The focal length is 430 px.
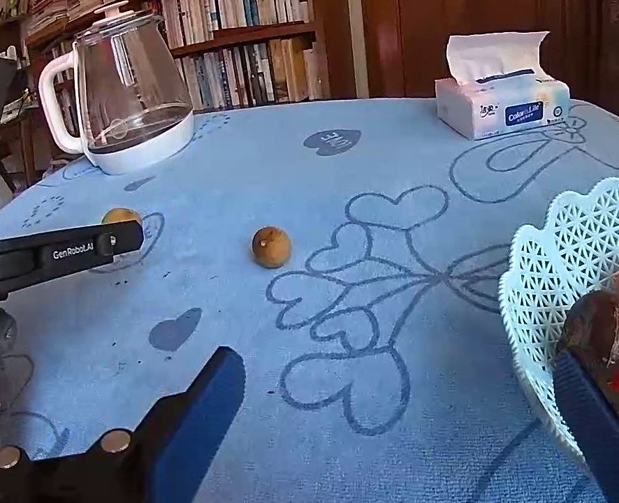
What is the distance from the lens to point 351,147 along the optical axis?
0.421 metres

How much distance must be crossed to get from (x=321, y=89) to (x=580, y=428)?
1344 millimetres

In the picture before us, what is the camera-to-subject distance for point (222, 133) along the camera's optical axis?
1.732 feet

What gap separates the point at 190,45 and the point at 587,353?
5.163 feet

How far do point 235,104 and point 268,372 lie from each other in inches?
56.00

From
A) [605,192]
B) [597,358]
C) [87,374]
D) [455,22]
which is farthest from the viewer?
[455,22]

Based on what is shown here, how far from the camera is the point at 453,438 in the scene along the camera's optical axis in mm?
156

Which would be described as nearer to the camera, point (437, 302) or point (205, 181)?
point (437, 302)

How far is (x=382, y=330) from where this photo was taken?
0.705 ft

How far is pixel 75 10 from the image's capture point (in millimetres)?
1441

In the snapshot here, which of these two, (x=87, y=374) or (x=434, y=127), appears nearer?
(x=87, y=374)

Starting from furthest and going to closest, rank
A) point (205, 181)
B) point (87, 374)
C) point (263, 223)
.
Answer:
point (205, 181), point (263, 223), point (87, 374)

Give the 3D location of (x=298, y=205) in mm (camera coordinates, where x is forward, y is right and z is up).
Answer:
(340, -9, 37)

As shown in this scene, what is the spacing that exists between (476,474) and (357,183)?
25.8cm

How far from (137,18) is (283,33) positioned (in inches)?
35.03

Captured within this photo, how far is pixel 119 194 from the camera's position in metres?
0.428

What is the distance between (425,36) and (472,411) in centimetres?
136.6

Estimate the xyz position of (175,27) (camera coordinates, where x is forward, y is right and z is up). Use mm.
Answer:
(1391, -536, 809)

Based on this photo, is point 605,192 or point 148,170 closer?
point 605,192

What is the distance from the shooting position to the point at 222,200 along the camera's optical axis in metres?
0.371

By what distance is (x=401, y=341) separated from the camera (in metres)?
0.206

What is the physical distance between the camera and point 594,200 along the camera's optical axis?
19.2 centimetres

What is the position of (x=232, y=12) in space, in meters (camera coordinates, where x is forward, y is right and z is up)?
(1.285, -0.296, 0.796)
